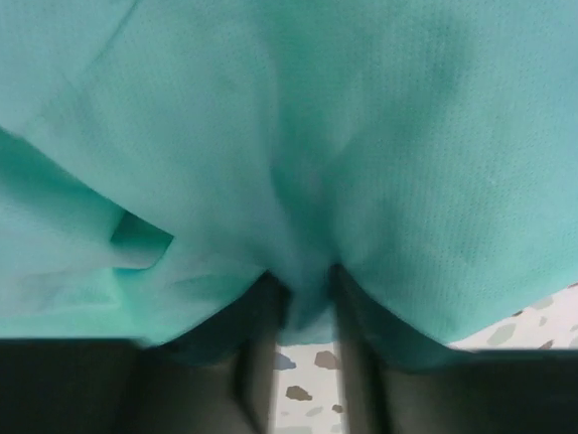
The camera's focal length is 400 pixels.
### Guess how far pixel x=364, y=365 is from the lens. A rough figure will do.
roughly 3 inches

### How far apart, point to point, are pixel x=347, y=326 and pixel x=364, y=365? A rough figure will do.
roughly 1 inch

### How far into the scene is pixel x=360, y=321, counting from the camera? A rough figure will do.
roughly 4 inches

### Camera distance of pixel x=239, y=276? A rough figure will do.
roughly 5 inches

